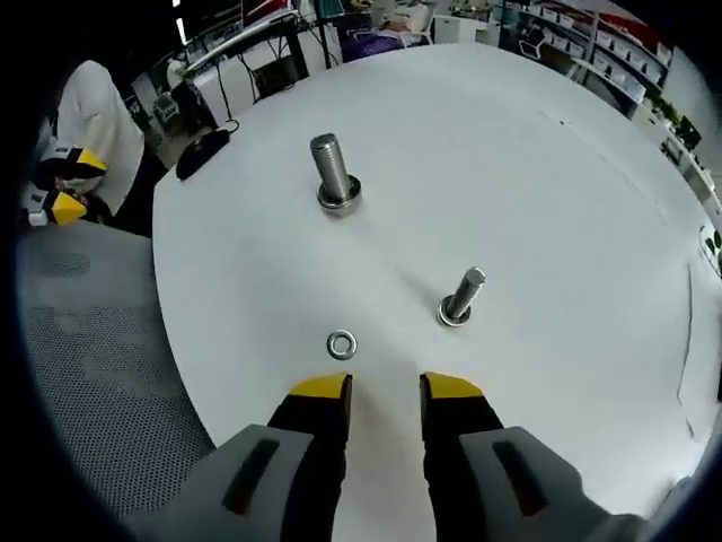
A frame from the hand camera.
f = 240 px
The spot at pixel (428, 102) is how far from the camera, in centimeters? 27.0 cm
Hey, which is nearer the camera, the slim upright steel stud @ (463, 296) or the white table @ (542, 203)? The slim upright steel stud
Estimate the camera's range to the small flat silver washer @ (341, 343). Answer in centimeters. 14.5 cm
